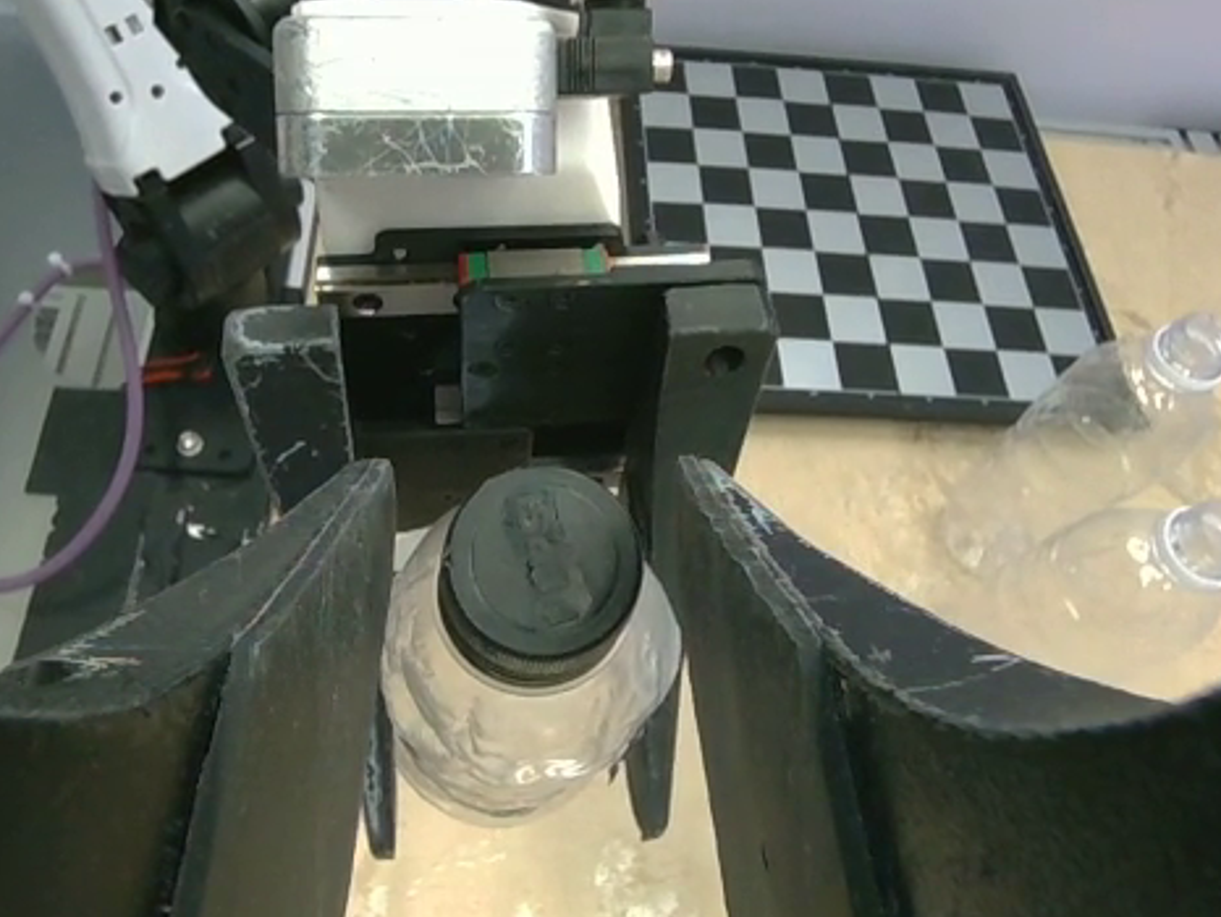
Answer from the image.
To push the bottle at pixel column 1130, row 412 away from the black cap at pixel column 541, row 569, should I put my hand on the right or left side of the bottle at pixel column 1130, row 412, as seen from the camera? left
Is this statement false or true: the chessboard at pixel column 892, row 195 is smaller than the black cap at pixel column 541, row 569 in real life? false
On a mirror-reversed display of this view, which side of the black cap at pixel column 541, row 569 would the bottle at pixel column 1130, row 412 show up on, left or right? left
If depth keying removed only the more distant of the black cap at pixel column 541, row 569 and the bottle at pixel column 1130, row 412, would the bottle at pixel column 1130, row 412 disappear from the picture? yes
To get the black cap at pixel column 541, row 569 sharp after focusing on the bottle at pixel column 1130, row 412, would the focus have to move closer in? yes
